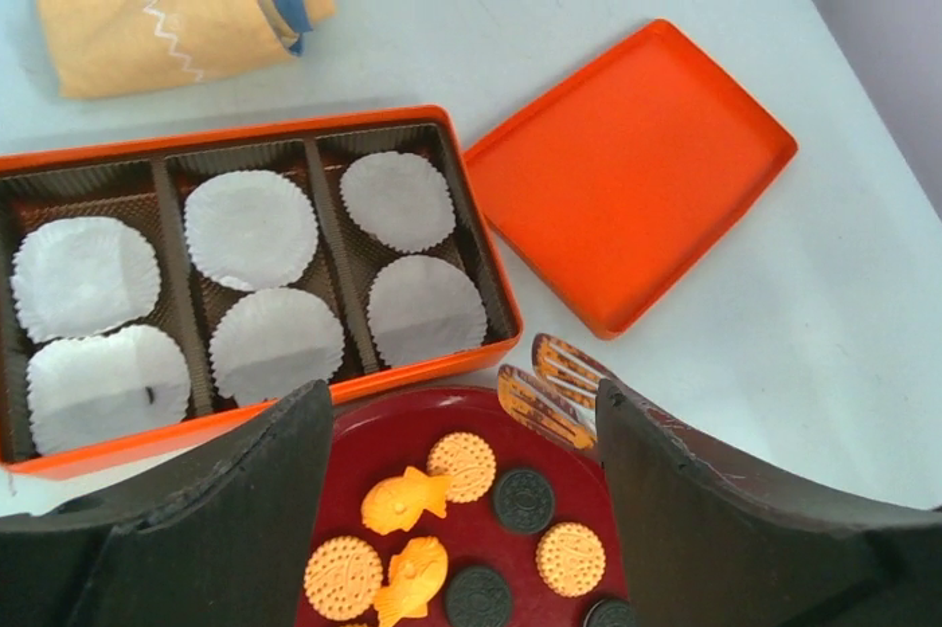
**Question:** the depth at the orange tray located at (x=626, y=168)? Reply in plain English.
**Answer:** Depth: 53.9 centimeters.

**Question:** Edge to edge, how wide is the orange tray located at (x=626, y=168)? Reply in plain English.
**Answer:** About 20.8 centimeters across.

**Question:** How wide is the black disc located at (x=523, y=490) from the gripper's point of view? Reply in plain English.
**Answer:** Around 4.3 centimeters across.

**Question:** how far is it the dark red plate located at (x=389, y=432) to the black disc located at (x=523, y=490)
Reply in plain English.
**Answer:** ~10.2 centimeters

